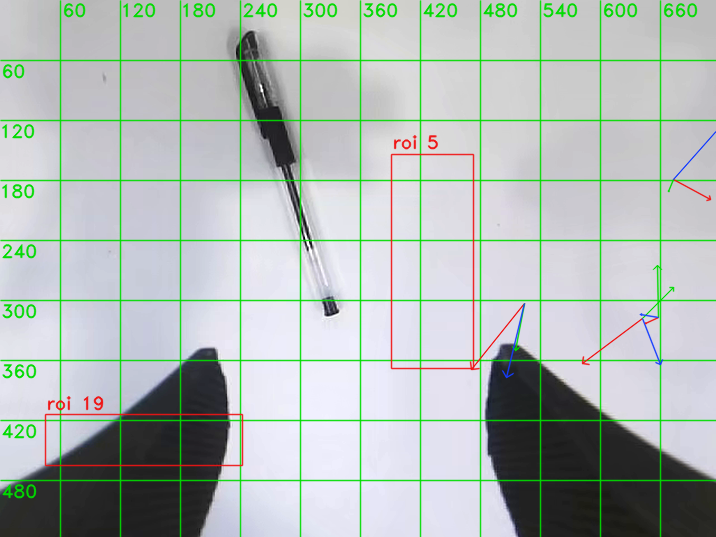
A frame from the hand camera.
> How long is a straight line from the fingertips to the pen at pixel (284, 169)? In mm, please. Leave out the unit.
181
